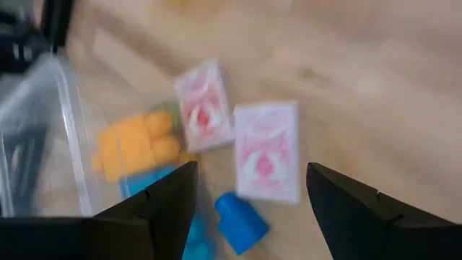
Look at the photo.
[request] Give your best guess for how wide the pink-white card seen at (265, 121) is. Use a full sentence.
[reply] The real width of the pink-white card seen at (265, 121) is roughly 6.5 cm.
[request] Along whichever side is longest, how long is the pink-white card seen at (265, 121)? Use a full sentence.
[reply] Measured along its longest side, the pink-white card seen at (265, 121) is about 9.3 cm.
